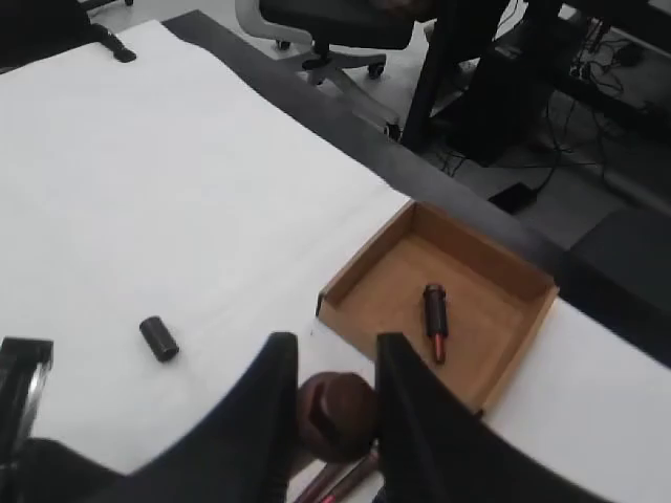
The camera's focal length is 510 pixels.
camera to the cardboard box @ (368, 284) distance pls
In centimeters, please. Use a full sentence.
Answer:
The cardboard box @ (368, 284) is at a depth of 47.6 centimeters.
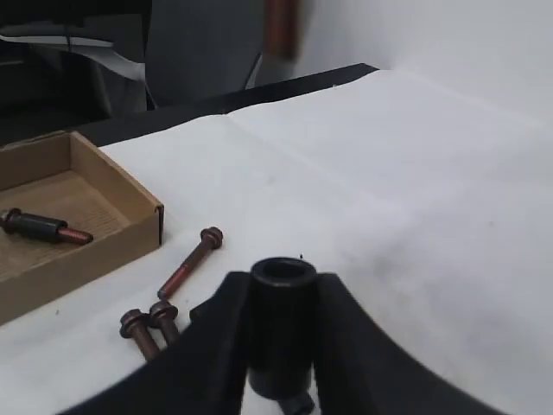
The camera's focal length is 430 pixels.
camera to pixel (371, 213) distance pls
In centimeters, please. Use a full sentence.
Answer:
Pixel (371, 213) is at a depth of 42.2 centimeters.
